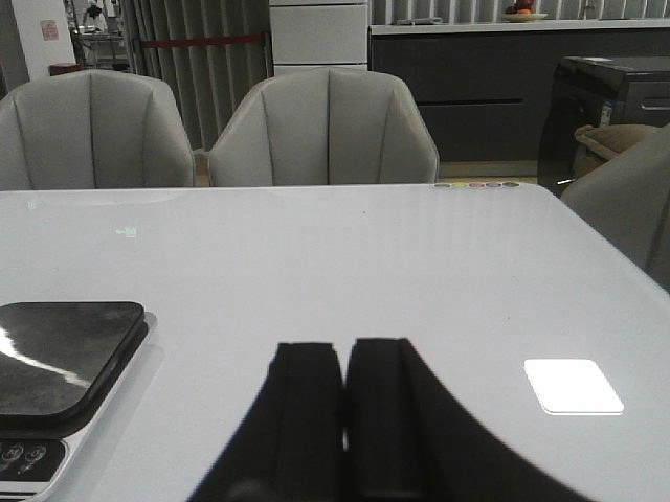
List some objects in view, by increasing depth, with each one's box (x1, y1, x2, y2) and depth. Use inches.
white square coaster: [524, 359, 624, 415]; 15.7 in
gray upholstered chair: [561, 124, 670, 291]; 28.9 in
gray upholstered chair: [209, 68, 439, 186]; 45.3 in
gray upholstered chair: [0, 70, 195, 190]; 45.7 in
brown cushion: [574, 124, 658, 178]; 58.9 in

